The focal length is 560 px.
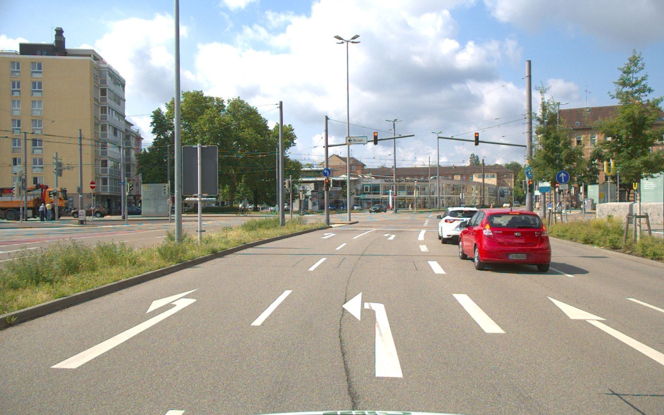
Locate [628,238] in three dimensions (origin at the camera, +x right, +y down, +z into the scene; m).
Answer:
(9.47, 1.06, 18.19)

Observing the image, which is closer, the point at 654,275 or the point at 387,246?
the point at 654,275

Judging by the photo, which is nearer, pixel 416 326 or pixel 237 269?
pixel 416 326

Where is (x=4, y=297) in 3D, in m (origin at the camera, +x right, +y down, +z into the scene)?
(-4.85, 1.30, 8.14)

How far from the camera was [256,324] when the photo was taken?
275 inches

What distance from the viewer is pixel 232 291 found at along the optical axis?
31.6 feet

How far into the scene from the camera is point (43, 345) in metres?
5.95

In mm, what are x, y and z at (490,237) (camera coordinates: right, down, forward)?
(3620, 748, 13165)

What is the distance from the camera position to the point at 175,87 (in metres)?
16.6

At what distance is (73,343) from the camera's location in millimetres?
5987

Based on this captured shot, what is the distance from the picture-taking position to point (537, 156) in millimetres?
30901

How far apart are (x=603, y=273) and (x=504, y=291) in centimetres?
429

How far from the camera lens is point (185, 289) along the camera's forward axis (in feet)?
32.3

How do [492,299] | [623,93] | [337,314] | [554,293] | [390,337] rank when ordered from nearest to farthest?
[390,337]
[337,314]
[492,299]
[554,293]
[623,93]

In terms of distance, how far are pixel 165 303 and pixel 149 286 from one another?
1.85 metres

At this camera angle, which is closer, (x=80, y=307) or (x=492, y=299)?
(x=80, y=307)

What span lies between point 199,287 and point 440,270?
571 cm

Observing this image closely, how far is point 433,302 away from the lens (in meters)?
8.85

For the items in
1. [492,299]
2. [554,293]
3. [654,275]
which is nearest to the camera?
[492,299]

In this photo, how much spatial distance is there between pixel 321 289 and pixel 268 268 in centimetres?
325

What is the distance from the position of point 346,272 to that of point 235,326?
230 inches

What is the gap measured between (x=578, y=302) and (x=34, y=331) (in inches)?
306

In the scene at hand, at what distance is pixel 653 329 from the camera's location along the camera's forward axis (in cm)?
720
